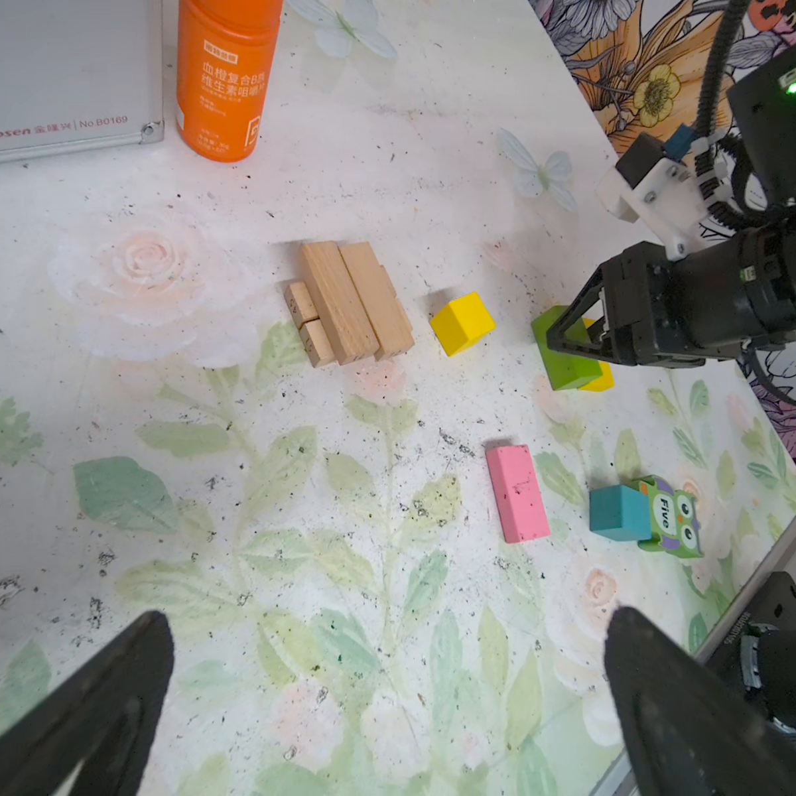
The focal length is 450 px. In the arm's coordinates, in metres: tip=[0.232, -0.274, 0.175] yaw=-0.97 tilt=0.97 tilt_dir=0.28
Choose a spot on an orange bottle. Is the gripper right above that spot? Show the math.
Orange bottle: at (229, 31)
Going straight down, the gripper lands at: (255, 622)
Gap right in the picture ≈ -0.061 m
Gap up in the picture ≈ 0.265 m
Picture right, in the arm's axes = (cos(yaw), sin(yaw)) = (cos(-0.97), sin(-0.97)) = (0.565, -0.825)
Picture up, in the arm's axes = (-sin(yaw), cos(yaw)) = (0.825, 0.565)
Move = gap right × picture right + gap up × picture up = -0.061 × (0.565, -0.825) + 0.265 × (0.825, 0.565) = (0.184, 0.200) m
Target = tip + move = (0.232, -0.274) + (0.184, 0.200) = (0.416, -0.074) m
Length of the move = √(0.184² + 0.200²) = 0.272 m
Lined up (within 0.02 m)? 0.272 ≥ 0.02, so no
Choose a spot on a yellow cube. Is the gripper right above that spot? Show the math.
Yellow cube: at (463, 322)
Going straight down, the gripper lands at: (255, 622)
Gap right in the picture ≈ 0.118 m
Gap up in the picture ≈ 0.179 m
Picture right, in the arm's axes = (cos(yaw), sin(yaw)) = (cos(-0.97), sin(-0.97)) = (0.565, -0.825)
Picture up, in the arm's axes = (-sin(yaw), cos(yaw)) = (0.825, 0.565)
Move = gap right × picture right + gap up × picture up = 0.118 × (0.565, -0.825) + 0.179 × (0.825, 0.565) = (0.214, 0.004) m
Target = tip + move = (0.232, -0.274) + (0.214, 0.004) = (0.446, -0.270) m
Length of the move = √(0.214² + 0.004²) = 0.214 m
Lined up (within 0.02 m)? 0.214 ≥ 0.02, so no
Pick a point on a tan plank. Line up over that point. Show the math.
Tan plank: at (370, 277)
Going straight down, the gripper lands at: (255, 622)
Gap right in the picture ≈ 0.045 m
Gap up in the picture ≈ 0.192 m
Picture right, in the arm's axes = (cos(yaw), sin(yaw)) = (cos(-0.97), sin(-0.97)) = (0.565, -0.825)
Picture up, in the arm's axes = (-sin(yaw), cos(yaw)) = (0.825, 0.565)
Move = gap right × picture right + gap up × picture up = 0.045 × (0.565, -0.825) + 0.192 × (0.825, 0.565) = (0.184, 0.071) m
Target = tip + move = (0.232, -0.274) + (0.184, 0.071) = (0.416, -0.203) m
Length of the move = √(0.184² + 0.071²) = 0.197 m
Lined up before the move (within 0.02 m)? 0.197 ≥ 0.02, so no
